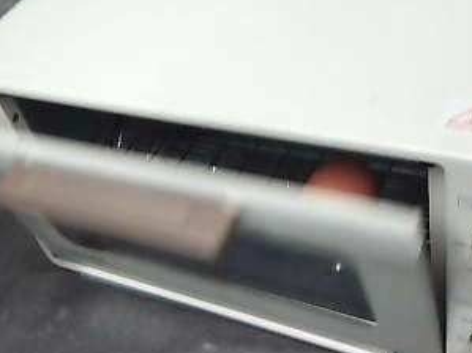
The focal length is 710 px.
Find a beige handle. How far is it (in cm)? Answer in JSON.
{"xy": [191, 227], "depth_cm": 32.0}
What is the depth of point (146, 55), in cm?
38.4
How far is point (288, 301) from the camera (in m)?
0.43
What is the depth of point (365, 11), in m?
0.37
